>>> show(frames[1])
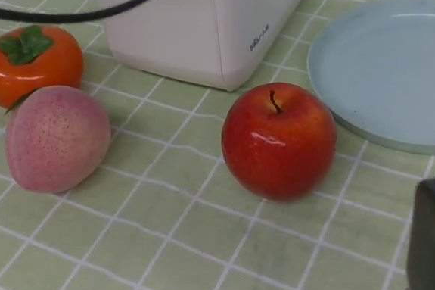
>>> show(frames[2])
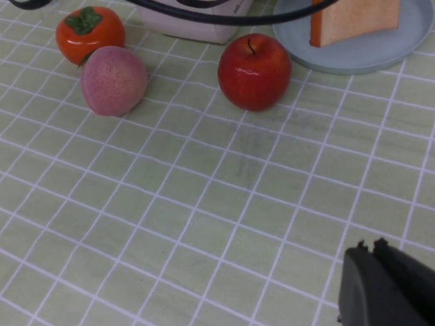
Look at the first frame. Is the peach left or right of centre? left
